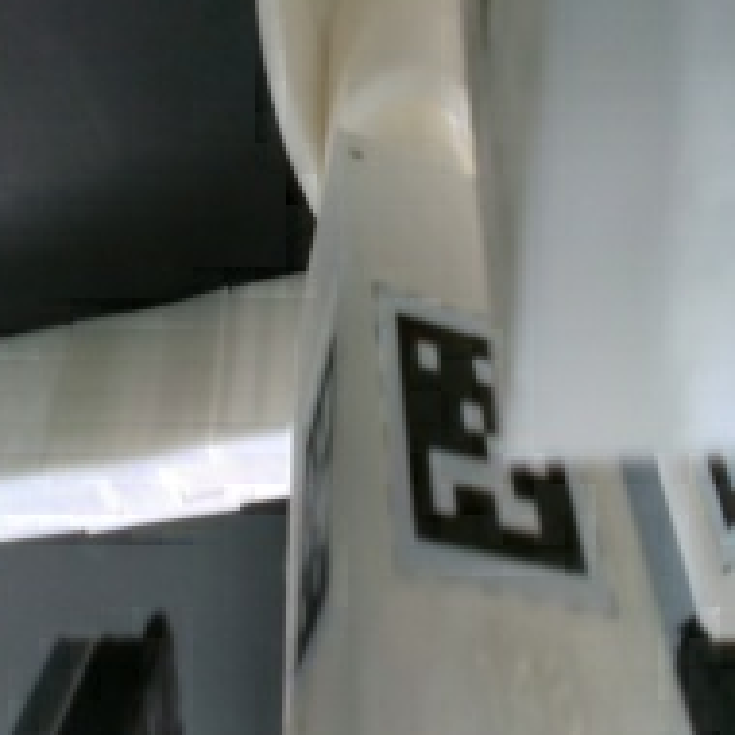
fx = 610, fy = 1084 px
> Which is farther out, the spot at pixel (295, 17) or the spot at pixel (129, 90)?
spot at pixel (129, 90)
> Which has the lower depth value, the spot at pixel (114, 87) or the spot at pixel (87, 605)?
spot at pixel (114, 87)
> How far does the camera sit from the spot at pixel (21, 473) in m?
0.178
> What distance separates the spot at pixel (114, 87) from the spot at pixel (129, 90) in m?
0.004
